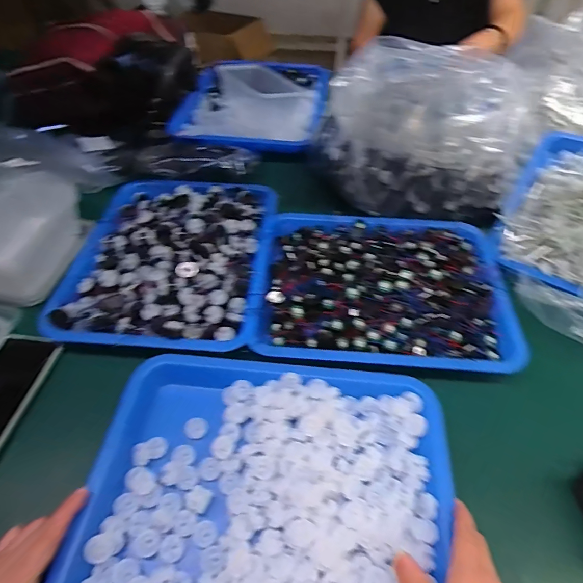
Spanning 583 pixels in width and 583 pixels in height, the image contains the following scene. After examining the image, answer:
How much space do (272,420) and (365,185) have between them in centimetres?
37.5

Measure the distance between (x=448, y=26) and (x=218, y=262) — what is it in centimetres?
113.7

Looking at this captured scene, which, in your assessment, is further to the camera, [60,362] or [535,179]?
[535,179]

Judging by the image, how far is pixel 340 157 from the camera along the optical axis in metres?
0.63

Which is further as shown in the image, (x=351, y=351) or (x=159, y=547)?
(x=351, y=351)

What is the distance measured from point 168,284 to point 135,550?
0.26 m

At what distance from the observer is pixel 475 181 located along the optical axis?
60.1 centimetres

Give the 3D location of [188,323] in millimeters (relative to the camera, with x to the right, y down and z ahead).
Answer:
(-117, 36, 463)

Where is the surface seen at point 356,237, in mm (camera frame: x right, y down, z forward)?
(90, -75, 564)

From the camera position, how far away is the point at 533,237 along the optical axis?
0.56 metres

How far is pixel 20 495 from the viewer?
0.48 meters

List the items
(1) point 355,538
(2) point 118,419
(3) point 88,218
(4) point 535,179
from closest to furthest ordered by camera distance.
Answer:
(1) point 355,538 < (2) point 118,419 < (3) point 88,218 < (4) point 535,179

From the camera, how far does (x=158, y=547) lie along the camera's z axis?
0.35 metres

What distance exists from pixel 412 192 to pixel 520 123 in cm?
18.6

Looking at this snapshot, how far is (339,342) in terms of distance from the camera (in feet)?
1.52

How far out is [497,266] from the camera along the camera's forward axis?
541 millimetres

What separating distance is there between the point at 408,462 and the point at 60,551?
0.30 m

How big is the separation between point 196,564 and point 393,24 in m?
1.38

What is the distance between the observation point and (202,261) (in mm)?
517

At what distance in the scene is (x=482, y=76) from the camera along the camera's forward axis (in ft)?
2.03

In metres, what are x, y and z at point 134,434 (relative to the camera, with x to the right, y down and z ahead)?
(-0.155, 0.142, 0.402)

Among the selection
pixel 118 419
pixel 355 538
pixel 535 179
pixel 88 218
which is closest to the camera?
pixel 355 538

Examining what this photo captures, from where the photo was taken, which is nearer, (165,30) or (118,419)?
(118,419)
